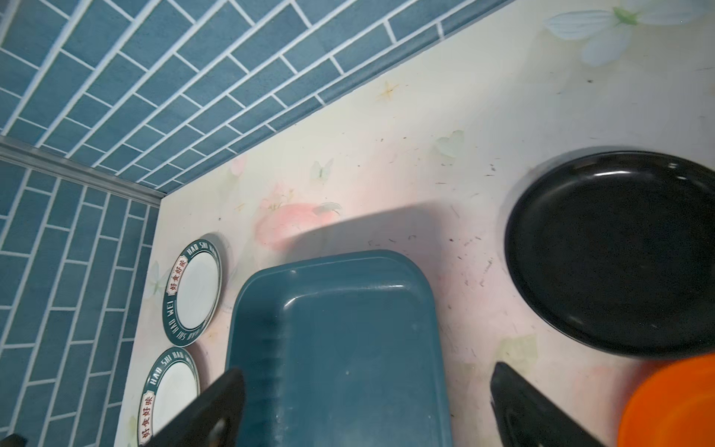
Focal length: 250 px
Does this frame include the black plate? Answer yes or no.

yes

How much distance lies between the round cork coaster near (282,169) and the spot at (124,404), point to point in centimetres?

no round cork coaster in this image

